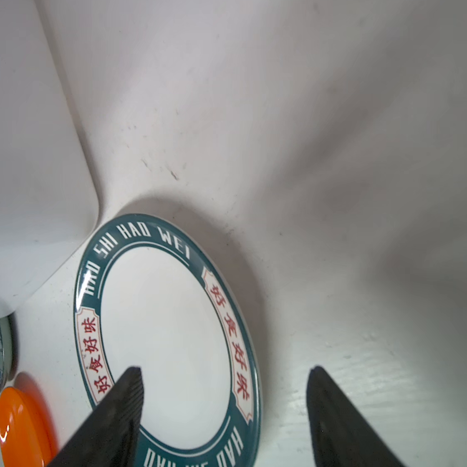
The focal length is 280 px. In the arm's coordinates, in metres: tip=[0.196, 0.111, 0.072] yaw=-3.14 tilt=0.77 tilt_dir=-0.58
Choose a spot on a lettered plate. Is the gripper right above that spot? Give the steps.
Lettered plate: pixel (157, 319)
Where the gripper would land: (296, 319)
Offset right in the picture ≈ -0.100 m
Offset up in the picture ≈ -0.023 m
Picture right, in the arm's axes = (cos(yaw), sin(yaw)) = (cos(-3.14), sin(-3.14)) = (-1.000, -0.002)
Picture up, in the arm's axes = (-sin(yaw), cos(yaw)) = (0.002, -1.000)
Move = offset right × picture right + offset up × picture up = -0.100 × (-1.000, -0.002) + (-0.023) × (0.002, -1.000) = (0.100, 0.023) m
Goal = tip + move = (0.196, 0.111) + (0.100, 0.023) = (0.296, 0.134) m
Length of the move = √(0.100² + 0.023²) = 0.103 m
Lined up (within 0.02 m)? 0.103 ≥ 0.02, so no
